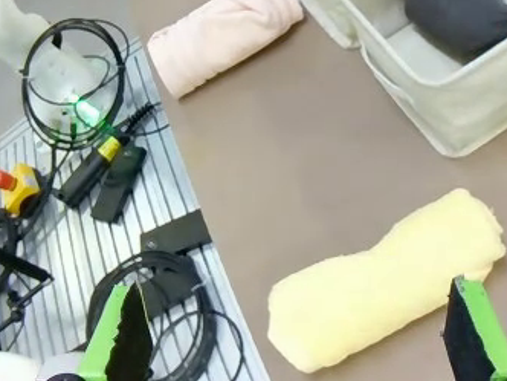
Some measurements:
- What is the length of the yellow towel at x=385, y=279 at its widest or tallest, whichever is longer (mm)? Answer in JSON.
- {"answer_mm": 241}
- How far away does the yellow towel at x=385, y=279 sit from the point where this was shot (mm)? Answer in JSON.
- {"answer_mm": 489}
